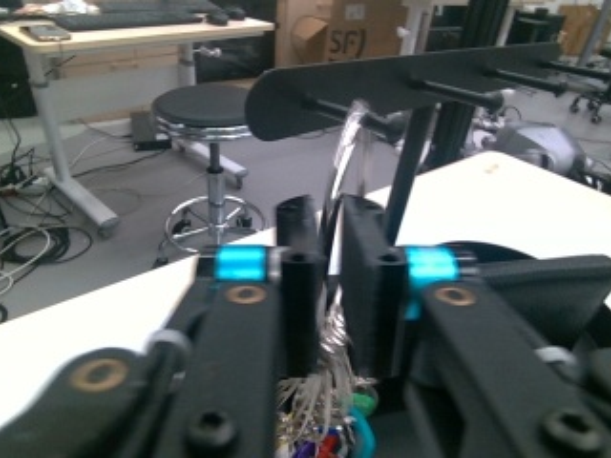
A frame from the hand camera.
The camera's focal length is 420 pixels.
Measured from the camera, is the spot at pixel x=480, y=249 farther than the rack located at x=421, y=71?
Yes.
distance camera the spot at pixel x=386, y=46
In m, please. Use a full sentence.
Seen from the camera, the spot at pixel x=386, y=46 lies at a depth of 2.480 m.
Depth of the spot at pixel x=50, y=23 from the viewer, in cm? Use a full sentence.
Along the camera's viewing axis, the spot at pixel x=50, y=23 is 114.9 cm out.
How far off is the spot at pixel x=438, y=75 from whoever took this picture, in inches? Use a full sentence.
The distance between the lens and the spot at pixel x=438, y=75 is 7.9 in.
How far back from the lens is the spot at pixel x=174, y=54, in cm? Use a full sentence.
In camera coordinates, the spot at pixel x=174, y=54 has a depth of 161.9 cm.
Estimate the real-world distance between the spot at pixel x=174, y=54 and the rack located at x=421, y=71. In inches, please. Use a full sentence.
As the crow flies, the spot at pixel x=174, y=54 to the rack located at x=421, y=71 is 65.2 in.
